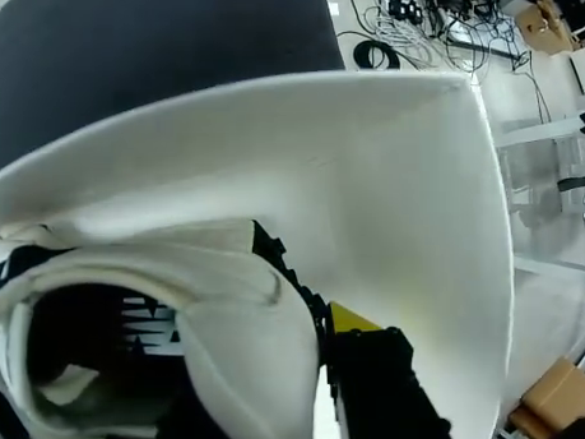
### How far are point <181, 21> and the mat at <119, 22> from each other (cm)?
6.8

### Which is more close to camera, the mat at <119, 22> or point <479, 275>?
point <479, 275>

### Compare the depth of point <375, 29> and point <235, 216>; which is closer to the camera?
point <235, 216>

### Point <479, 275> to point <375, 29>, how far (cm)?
124.7

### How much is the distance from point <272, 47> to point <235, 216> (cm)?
12.9

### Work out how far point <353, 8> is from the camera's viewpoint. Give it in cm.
91.1

